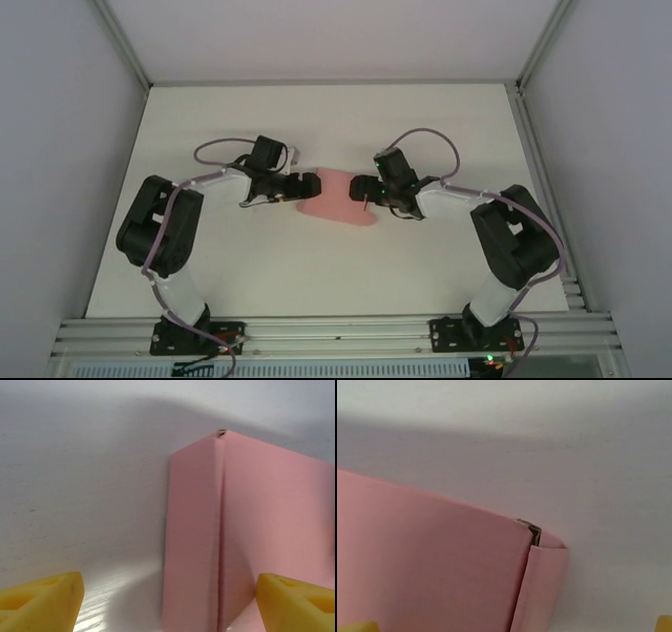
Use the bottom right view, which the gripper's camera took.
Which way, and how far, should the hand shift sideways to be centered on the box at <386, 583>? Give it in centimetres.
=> 4 centimetres to the left.
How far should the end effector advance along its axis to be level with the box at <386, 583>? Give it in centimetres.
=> Roughly 1 centimetre ahead of the tips.
